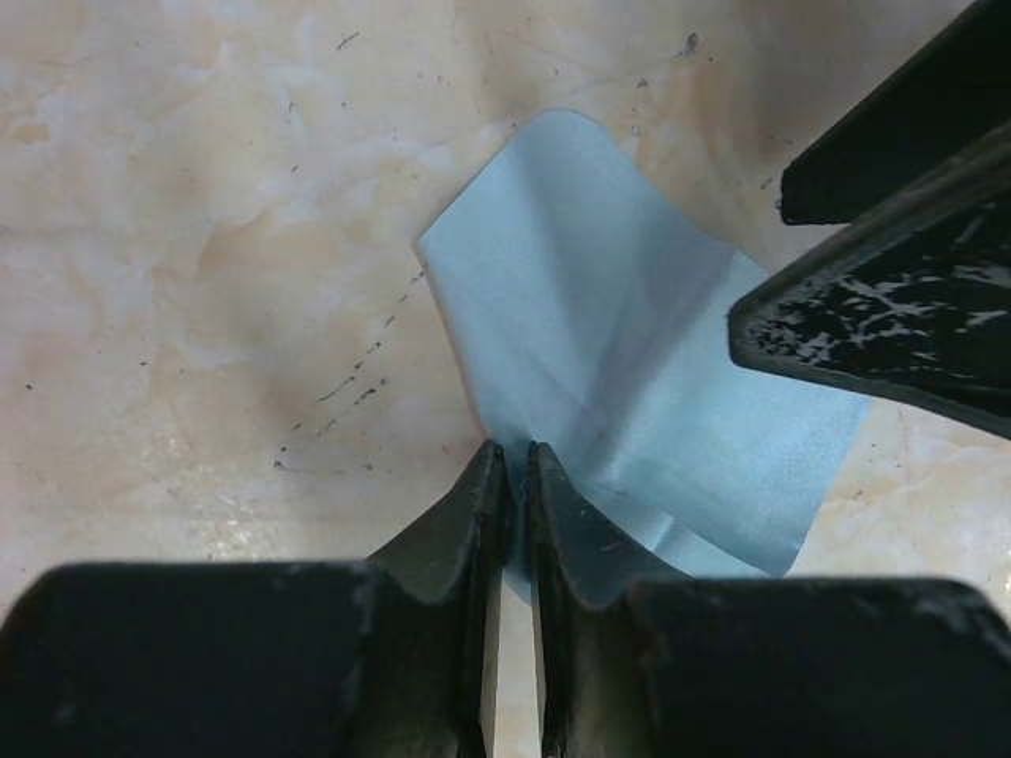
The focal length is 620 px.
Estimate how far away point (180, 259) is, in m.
0.140
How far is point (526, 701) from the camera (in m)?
0.162
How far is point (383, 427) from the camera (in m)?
0.149
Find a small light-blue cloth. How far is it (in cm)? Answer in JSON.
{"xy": [585, 296], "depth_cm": 15.0}
